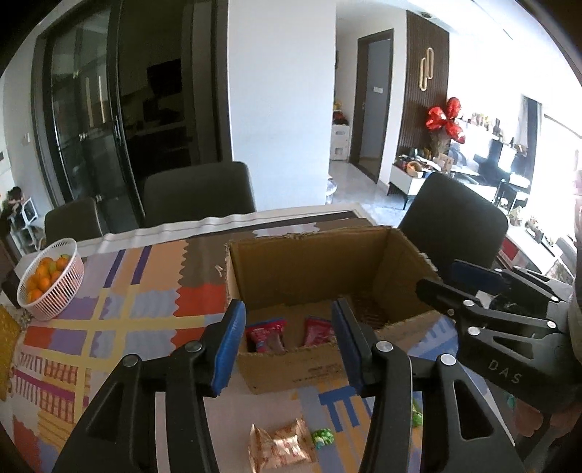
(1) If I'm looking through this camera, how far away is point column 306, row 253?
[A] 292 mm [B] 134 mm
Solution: A
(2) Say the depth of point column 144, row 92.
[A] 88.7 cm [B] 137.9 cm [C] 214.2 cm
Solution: C
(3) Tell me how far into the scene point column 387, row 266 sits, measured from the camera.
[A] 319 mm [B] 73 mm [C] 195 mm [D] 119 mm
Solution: A
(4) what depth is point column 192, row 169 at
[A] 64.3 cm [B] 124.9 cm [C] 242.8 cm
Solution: A
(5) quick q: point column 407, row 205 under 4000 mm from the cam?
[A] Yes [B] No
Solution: A
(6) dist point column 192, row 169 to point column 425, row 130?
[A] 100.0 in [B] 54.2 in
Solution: A
